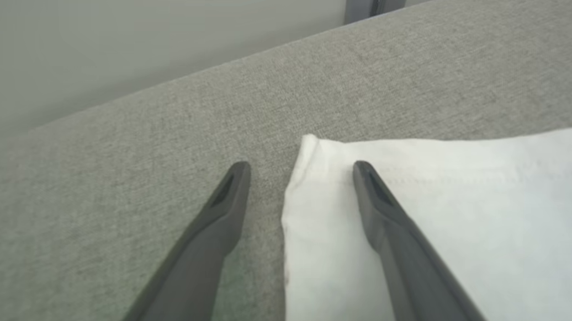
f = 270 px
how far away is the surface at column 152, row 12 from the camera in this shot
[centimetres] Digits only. 34.9
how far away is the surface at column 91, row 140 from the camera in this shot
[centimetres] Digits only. 12.2
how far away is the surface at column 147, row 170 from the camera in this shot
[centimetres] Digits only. 10.8
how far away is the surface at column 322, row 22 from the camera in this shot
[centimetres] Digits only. 42.0
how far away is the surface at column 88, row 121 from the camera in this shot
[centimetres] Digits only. 12.9
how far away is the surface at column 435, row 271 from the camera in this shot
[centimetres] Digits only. 6.3
